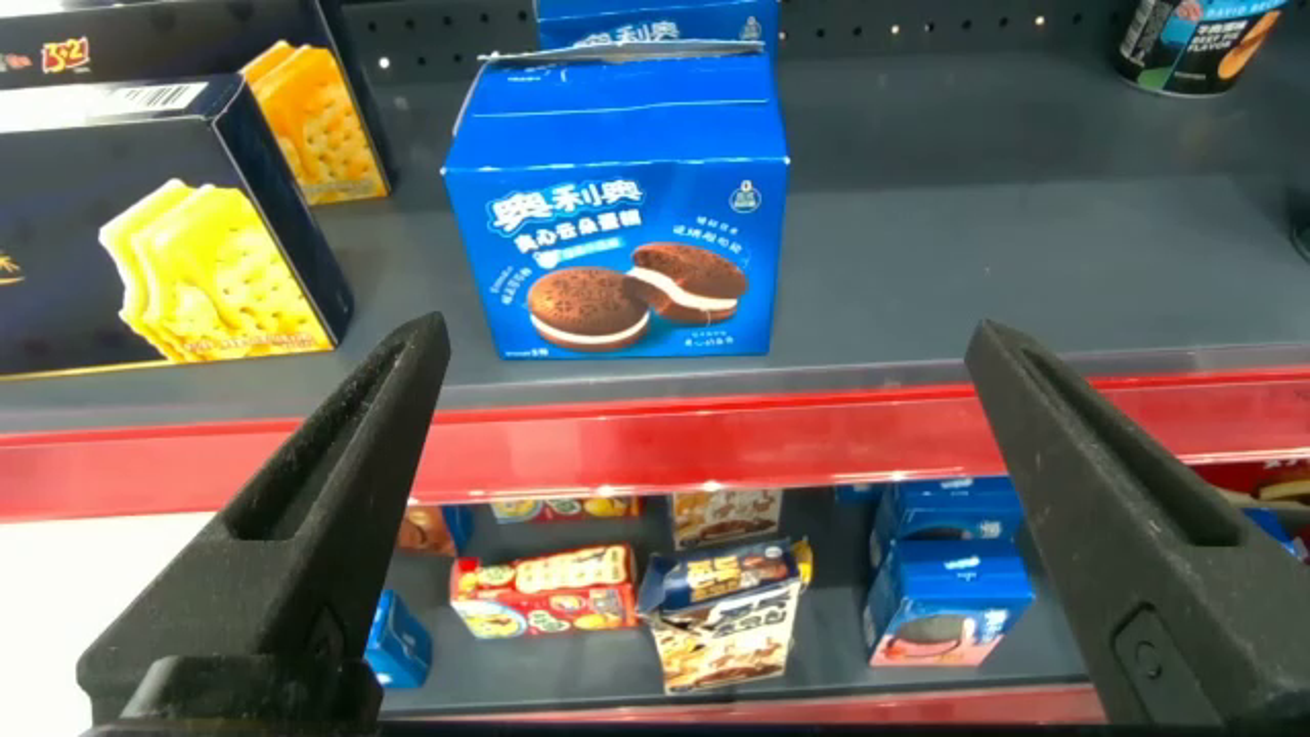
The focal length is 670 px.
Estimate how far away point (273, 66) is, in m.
0.315
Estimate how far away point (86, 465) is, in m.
0.276
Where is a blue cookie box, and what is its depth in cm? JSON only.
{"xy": [625, 150], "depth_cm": 22.2}
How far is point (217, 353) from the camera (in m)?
0.288
